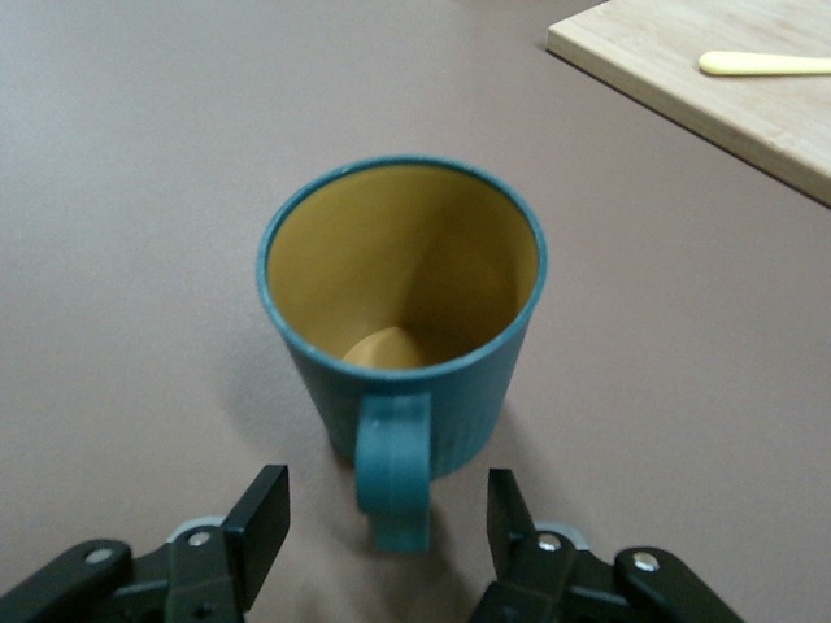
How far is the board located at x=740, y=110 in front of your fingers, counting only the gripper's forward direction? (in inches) about 6.6 inches
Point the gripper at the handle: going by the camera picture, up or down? up
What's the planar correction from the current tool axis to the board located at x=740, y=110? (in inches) right 8.4 inches; up 7.0 inches
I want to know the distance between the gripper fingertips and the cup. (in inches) about 3.6 inches
